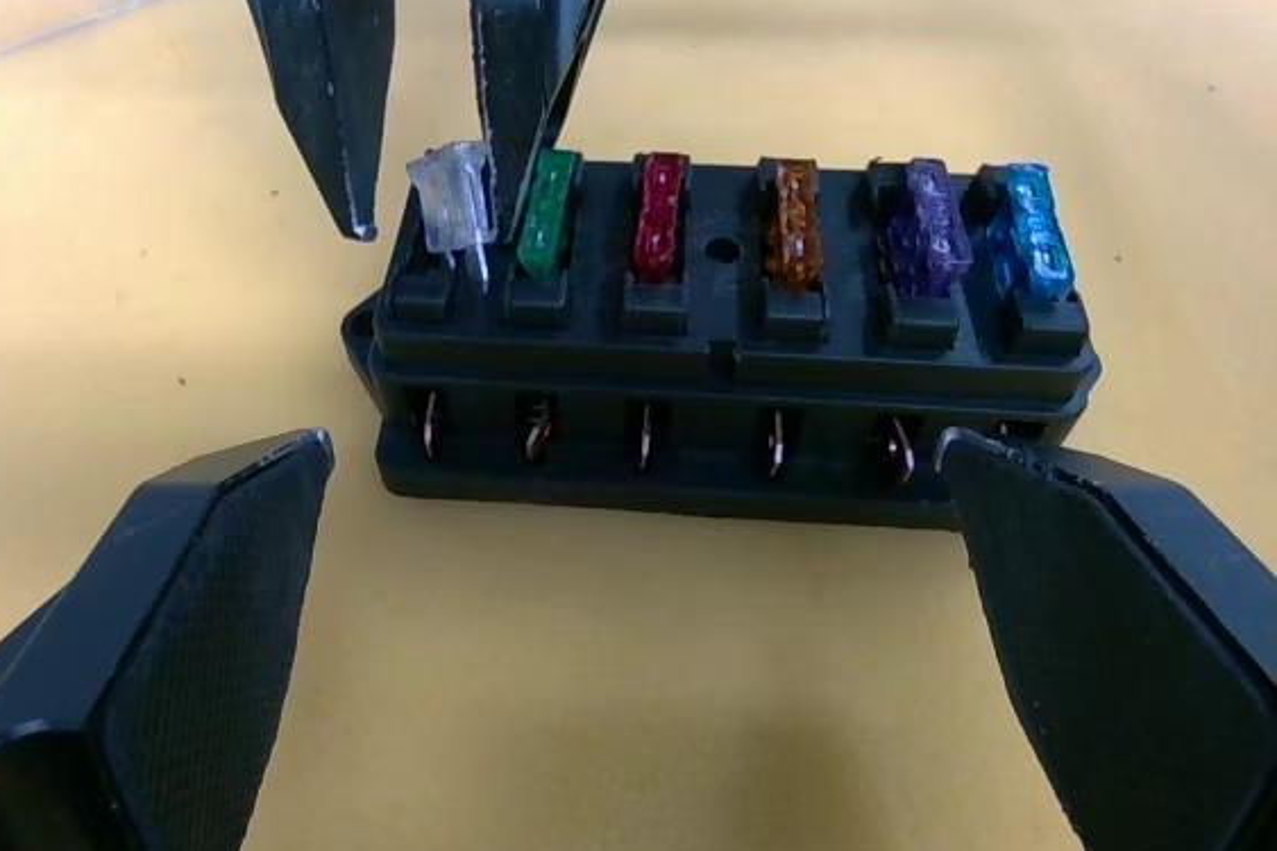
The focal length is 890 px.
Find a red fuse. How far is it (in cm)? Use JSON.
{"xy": [665, 169], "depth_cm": 12.4}
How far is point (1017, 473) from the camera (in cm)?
8.4
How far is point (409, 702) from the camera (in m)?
0.11
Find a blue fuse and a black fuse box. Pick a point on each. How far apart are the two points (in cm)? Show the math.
Blue fuse: pixel (1028, 243), depth ≈ 11.0 cm
Black fuse box: pixel (715, 391), depth ≈ 11.5 cm
Gap across the image ≈ 4.3 cm
Depth gap = 11.5 - 11.0 = 0.5 cm
Distance = sqrt(gap across the image^2 + depth gap^2) = sqrt(4.3^2 + 0.5^2) = 4.3 cm
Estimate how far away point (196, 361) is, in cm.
14.6
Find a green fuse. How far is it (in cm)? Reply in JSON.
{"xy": [543, 237], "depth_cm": 11.6}
